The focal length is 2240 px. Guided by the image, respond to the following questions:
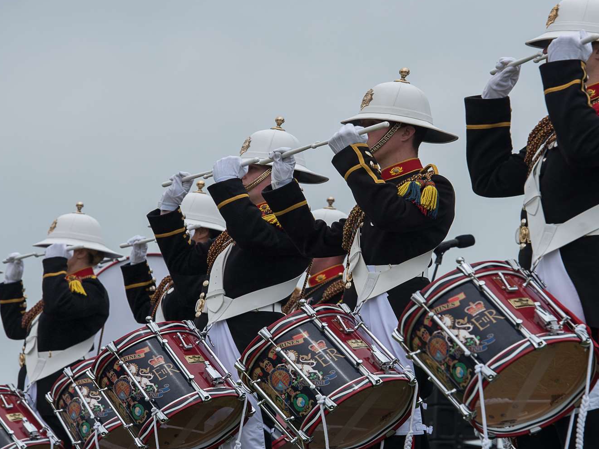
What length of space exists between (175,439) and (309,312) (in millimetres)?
1582

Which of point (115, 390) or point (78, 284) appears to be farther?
point (78, 284)

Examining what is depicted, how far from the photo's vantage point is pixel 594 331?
8.23m

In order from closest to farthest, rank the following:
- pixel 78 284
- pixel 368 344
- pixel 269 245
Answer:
1. pixel 368 344
2. pixel 269 245
3. pixel 78 284

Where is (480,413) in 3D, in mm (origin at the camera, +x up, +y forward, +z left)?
(-679, 8004, -648)

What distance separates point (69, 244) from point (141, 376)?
6.22 meters

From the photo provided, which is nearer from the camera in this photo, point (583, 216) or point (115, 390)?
point (583, 216)

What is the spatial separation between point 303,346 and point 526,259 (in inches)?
53.8

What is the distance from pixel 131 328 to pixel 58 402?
15.3 ft

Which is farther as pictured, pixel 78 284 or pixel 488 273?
pixel 78 284

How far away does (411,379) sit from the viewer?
9.77m

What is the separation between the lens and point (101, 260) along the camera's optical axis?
17785mm

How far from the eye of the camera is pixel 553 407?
8.25m

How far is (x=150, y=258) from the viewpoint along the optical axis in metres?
17.9

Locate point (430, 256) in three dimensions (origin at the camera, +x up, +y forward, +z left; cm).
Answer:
(-16, 1096, -64)

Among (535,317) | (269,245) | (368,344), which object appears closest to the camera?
(535,317)

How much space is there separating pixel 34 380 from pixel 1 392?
1.48 metres

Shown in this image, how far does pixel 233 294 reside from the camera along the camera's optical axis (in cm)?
1224

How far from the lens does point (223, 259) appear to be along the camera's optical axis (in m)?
12.7

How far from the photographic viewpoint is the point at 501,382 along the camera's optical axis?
8065 mm

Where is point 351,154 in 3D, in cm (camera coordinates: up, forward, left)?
(33, 1051, -24)

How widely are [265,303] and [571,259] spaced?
4012 mm

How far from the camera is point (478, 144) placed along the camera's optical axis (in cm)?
957
